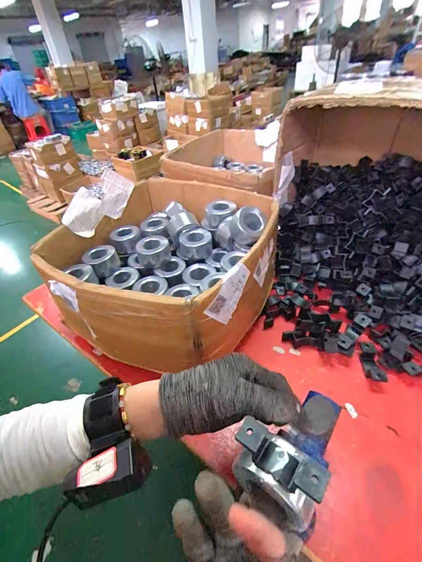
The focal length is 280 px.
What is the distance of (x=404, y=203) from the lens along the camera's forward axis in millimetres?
526

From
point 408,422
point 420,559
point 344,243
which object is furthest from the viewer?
point 344,243

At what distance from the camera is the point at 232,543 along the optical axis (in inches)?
8.21

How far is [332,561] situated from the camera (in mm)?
285

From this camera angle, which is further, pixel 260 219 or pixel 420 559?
pixel 260 219

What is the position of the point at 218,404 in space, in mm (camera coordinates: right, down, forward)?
(6, 104, 241)

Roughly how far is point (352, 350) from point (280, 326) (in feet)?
0.378

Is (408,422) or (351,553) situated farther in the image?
(408,422)

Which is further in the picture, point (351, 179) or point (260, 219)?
point (351, 179)

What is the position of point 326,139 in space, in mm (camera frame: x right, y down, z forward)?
(252, -312, 600)

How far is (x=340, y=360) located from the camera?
0.444 m

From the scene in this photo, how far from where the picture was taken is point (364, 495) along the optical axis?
32.0 centimetres

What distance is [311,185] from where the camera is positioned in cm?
61.7

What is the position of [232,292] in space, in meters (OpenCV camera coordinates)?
(0.027, 0.014, 0.363)

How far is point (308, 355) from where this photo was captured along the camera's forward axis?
1.499 ft

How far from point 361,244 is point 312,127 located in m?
0.262

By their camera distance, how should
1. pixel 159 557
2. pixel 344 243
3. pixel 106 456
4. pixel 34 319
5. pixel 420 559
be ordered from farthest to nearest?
pixel 34 319
pixel 344 243
pixel 159 557
pixel 420 559
pixel 106 456

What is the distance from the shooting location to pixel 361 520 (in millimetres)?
306

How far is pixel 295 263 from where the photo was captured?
56.1cm

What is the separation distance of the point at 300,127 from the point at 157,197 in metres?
0.376

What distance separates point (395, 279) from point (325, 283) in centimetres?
11.3

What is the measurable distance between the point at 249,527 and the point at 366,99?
1.777ft

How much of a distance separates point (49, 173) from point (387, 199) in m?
2.571
